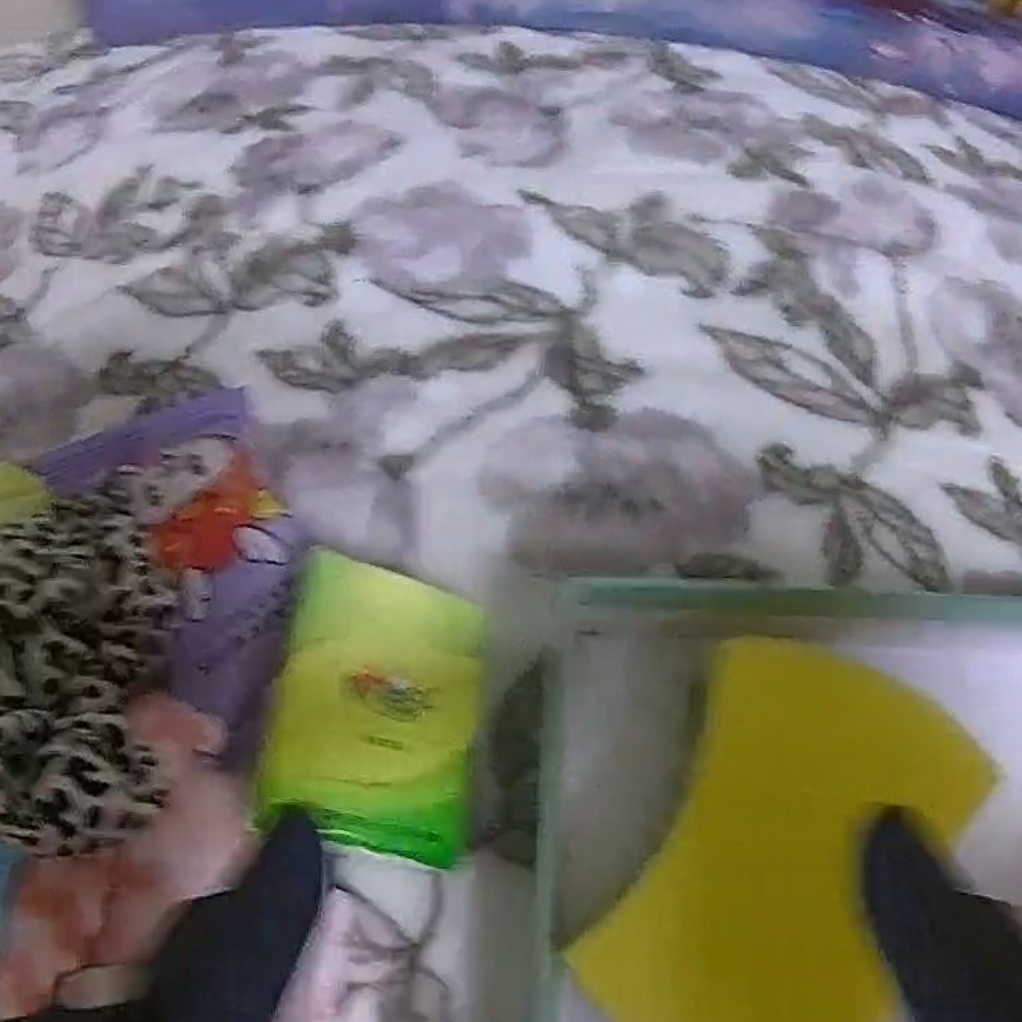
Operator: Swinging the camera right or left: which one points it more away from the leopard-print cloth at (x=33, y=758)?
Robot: right
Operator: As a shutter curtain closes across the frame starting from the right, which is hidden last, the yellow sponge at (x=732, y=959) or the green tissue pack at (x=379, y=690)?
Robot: the green tissue pack
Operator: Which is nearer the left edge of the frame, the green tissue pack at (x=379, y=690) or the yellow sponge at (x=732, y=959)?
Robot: the green tissue pack
